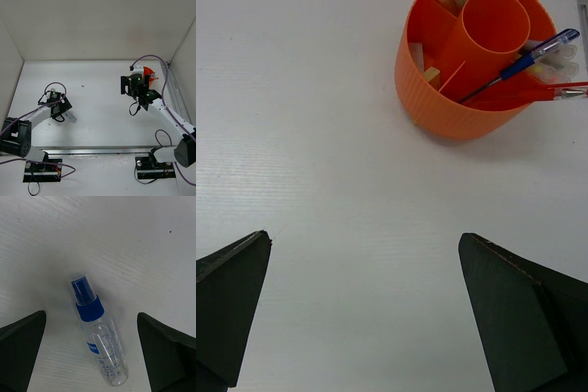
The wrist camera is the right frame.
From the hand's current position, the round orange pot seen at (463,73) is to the right.
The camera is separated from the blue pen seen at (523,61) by 28.0 centimeters.
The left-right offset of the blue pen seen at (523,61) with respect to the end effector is 14.1 centimeters to the right.
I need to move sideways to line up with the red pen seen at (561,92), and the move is 16.5 centimeters to the right.
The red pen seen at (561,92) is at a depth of 26.6 centimeters.
